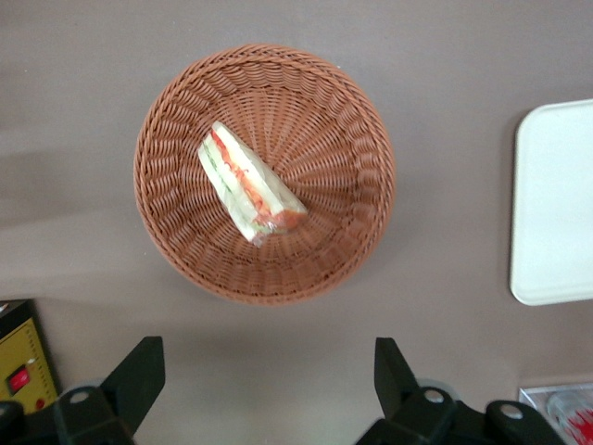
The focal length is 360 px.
Q1. How long would a straight line from the round reddish-brown basket located at (177, 233) to the sandwich located at (248, 185) be?
A. 8.0cm
B. 13.9cm
A1. B

Q2. Please verify whether the lens is less than 90cm from the cream tray located at (556, 205).
A. Yes
B. No
A2. A

Q3. Distance of the round reddish-brown basket located at (177, 233) from the lens?
A. 159.7cm
B. 43.8cm
C. 83.6cm
A3. B

Q4. I want the one farther from the camera, the sandwich located at (248, 185) or the spot at (514, 229).
A. the spot at (514, 229)
B. the sandwich located at (248, 185)
A4. A

Q5. Tell me the distance from the camera to the spot at (327, 360).
A. 52.8cm
B. 100.2cm
A5. A

